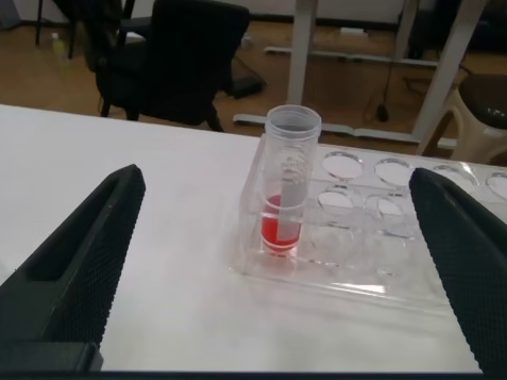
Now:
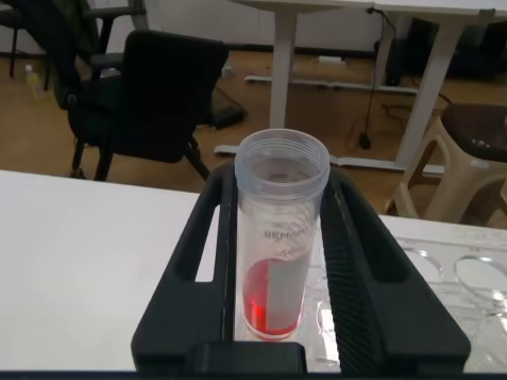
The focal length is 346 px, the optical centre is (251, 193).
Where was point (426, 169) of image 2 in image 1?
[441, 142]
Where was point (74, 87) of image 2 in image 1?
[104, 51]
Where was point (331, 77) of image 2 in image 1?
[352, 49]
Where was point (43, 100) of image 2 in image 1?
[67, 67]
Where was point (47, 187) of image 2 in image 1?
[94, 126]
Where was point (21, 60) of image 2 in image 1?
[47, 28]
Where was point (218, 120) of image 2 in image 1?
[237, 89]
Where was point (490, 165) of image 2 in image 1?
[503, 134]
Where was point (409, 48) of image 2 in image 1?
[435, 19]
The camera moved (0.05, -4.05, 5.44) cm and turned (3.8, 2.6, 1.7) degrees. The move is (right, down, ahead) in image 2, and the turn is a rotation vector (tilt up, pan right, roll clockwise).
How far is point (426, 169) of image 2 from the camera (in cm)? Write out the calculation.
Match in image 1: (441, 142)
Lens distortion: small
With the camera's turn undone = (441, 142) rotated by (-3.8, -2.6, -1.7) degrees = (418, 161)
Parallax in x = 418 - 426 = -8 px, too small to triangulate
Estimated depth ≈ 156.9 cm
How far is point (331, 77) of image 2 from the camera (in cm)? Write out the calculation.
Match in image 1: (352, 49)
Lens distortion: small
With the camera's turn undone = (352, 49) rotated by (-3.8, -2.6, -1.7) degrees = (329, 74)
Parallax in y = 74 - 77 = -3 px, too small to triangulate
Estimated depth ≈ 251.0 cm
